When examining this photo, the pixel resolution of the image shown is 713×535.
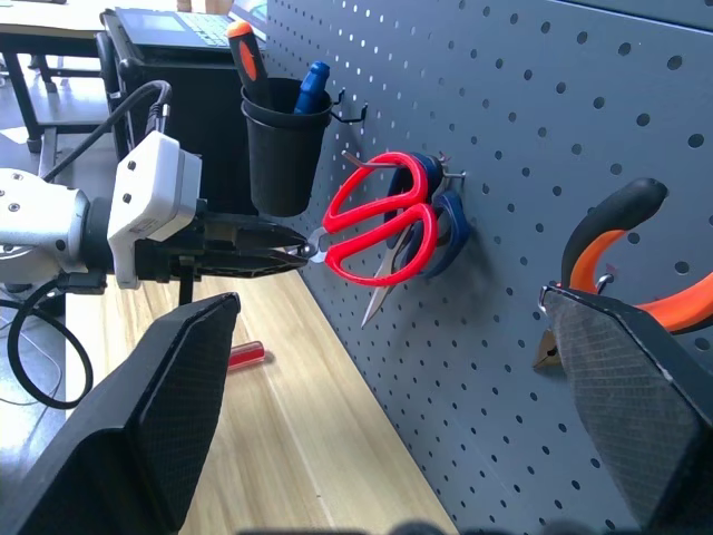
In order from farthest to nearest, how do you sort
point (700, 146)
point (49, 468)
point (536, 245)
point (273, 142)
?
point (273, 142) → point (536, 245) → point (700, 146) → point (49, 468)

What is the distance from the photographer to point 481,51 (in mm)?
263

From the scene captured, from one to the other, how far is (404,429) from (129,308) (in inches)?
14.25

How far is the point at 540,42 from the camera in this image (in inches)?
8.93

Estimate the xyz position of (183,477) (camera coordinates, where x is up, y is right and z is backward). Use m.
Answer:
(-0.036, -0.029, -0.074)

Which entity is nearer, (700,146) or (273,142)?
(700,146)

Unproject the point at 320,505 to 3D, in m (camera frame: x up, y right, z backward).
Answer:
(-0.207, -0.027, -0.378)

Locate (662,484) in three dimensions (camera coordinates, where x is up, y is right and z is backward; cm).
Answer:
(-3.3, 4.8, -6.6)

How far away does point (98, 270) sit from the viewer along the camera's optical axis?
0.290 meters

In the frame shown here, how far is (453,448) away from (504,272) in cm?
17.1

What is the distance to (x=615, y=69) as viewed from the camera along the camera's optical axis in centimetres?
19.5

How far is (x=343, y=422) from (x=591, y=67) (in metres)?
0.372

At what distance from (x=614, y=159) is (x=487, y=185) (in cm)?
8.2

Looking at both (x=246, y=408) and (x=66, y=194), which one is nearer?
(x=66, y=194)

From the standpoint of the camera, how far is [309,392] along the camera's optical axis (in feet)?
1.547

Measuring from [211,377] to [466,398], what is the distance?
0.281m

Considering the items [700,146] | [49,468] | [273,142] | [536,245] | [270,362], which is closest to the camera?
[49,468]

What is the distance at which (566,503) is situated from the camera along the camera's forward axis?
0.874 ft

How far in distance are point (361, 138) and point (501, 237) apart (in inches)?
7.40

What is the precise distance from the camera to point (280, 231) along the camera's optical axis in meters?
0.322

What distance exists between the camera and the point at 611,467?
0.264 ft

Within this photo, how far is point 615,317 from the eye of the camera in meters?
0.080

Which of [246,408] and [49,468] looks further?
[246,408]
